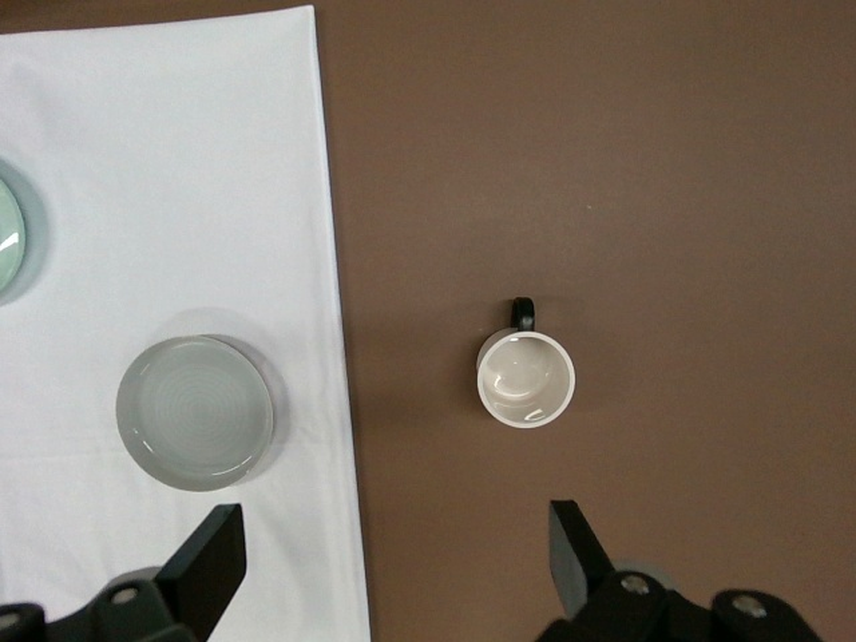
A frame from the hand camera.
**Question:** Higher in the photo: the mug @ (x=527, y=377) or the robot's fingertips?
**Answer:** the mug @ (x=527, y=377)

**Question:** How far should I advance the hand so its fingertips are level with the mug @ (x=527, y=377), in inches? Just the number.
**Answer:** 16.2

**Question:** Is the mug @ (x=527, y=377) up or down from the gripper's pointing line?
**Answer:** down

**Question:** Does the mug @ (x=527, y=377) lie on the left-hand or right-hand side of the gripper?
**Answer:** right

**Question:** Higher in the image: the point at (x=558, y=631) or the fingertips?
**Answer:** the fingertips

